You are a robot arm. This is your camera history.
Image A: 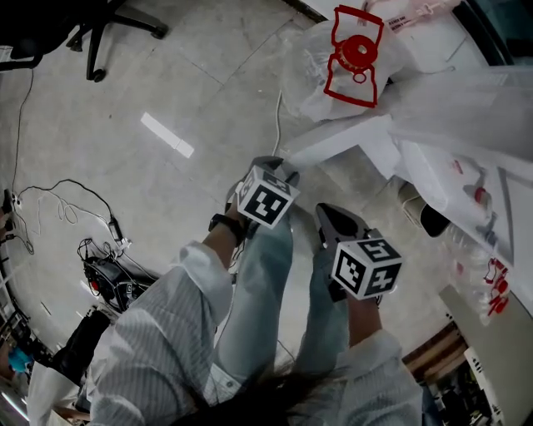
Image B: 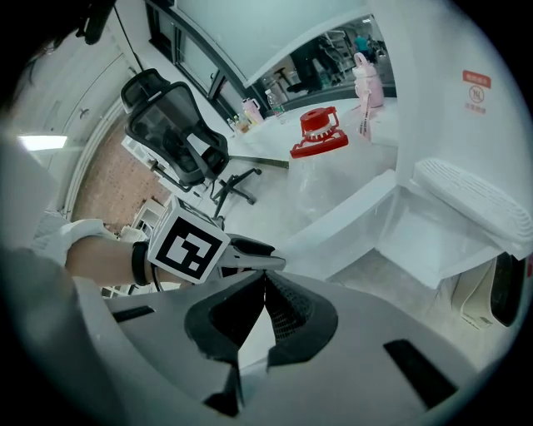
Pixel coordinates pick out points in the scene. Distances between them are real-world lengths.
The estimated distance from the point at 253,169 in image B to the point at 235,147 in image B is 2.1 feet.
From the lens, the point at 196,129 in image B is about 2.4 feet away.
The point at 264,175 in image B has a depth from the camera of 4.0 feet.
